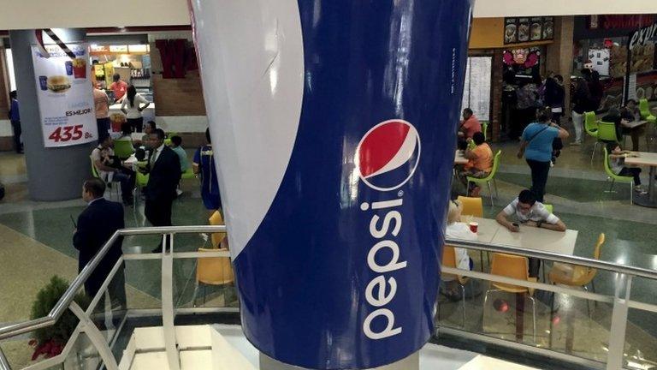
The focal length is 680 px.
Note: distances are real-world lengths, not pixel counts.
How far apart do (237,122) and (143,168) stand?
7.35 metres

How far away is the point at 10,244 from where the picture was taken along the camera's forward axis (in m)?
7.65

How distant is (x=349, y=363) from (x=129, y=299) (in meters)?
3.70

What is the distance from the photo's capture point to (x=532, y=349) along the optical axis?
4.45 m

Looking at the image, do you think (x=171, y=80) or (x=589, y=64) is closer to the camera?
(x=171, y=80)

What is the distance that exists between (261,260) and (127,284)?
361cm

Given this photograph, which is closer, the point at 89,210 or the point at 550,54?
the point at 89,210

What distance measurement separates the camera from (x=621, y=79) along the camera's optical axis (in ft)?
55.5

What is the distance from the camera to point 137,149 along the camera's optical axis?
365 inches

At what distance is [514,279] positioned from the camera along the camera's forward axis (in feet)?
13.0

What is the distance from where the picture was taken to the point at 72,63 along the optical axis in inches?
360

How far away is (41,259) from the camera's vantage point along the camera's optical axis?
7074mm

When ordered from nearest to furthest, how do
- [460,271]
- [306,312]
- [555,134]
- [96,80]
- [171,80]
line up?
[306,312]
[460,271]
[555,134]
[171,80]
[96,80]

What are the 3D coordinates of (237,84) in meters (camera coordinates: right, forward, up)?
(-0.24, 1.77, 0.26)

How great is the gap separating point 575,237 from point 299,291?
3976 mm

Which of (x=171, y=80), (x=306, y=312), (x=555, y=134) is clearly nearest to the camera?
(x=306, y=312)

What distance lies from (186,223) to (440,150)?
6.69 meters

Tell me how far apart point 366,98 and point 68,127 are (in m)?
8.42

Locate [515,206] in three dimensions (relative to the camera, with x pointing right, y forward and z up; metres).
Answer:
(1.58, 5.71, -0.18)

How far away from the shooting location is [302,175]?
70.2 inches

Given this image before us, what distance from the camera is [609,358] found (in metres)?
3.89

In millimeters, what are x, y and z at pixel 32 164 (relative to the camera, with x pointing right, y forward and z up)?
(-4082, 9359, 278)

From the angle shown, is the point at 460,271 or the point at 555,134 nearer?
the point at 460,271
